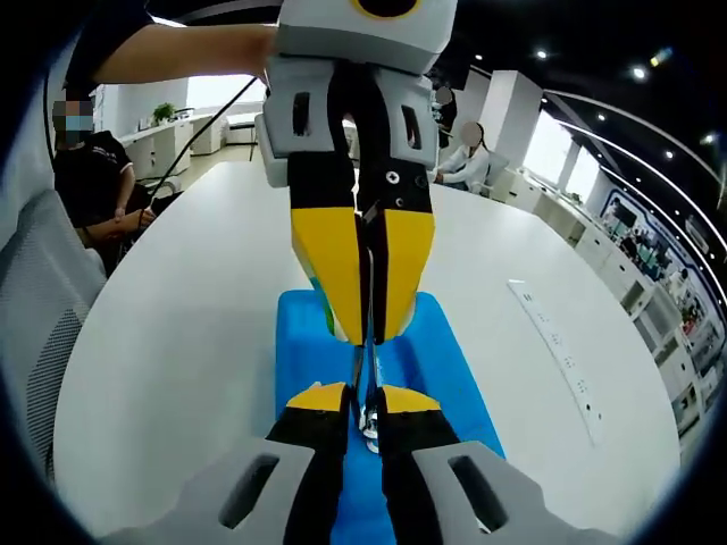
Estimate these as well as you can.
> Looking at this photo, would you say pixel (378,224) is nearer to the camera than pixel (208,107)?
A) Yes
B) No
A
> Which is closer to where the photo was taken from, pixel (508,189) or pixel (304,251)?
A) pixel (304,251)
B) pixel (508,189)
A
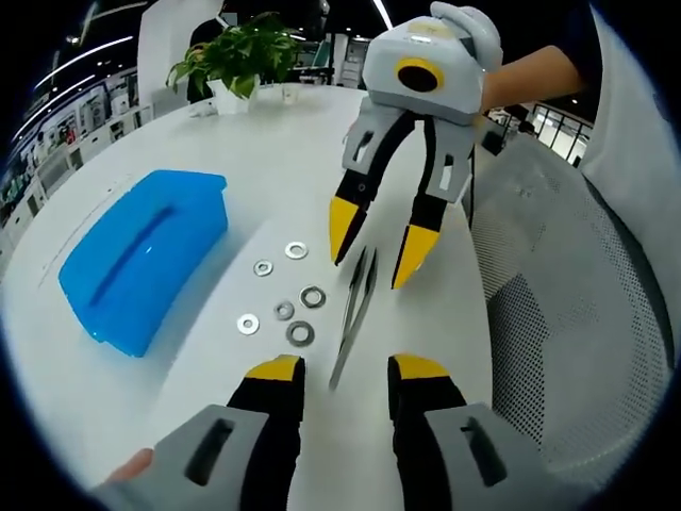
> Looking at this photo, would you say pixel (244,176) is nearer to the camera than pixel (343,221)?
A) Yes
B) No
B
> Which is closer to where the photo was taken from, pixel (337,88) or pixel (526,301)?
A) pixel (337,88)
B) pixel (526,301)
B
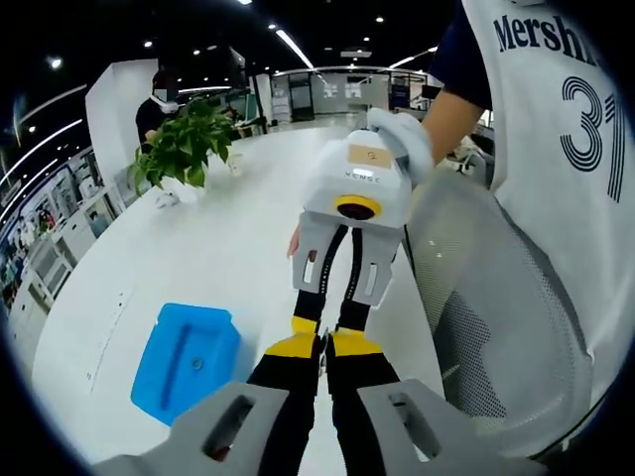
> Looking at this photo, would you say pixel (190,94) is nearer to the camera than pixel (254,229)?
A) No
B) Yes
A
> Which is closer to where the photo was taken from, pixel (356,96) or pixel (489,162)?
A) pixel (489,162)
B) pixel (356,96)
A
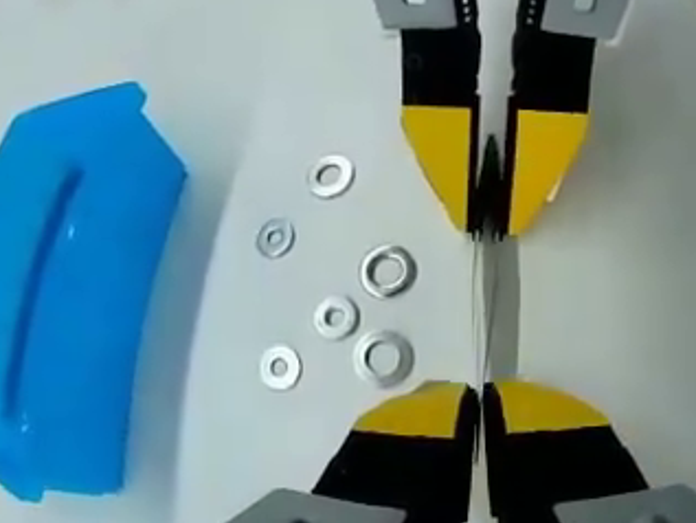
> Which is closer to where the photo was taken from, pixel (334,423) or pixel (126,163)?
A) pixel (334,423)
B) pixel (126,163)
A
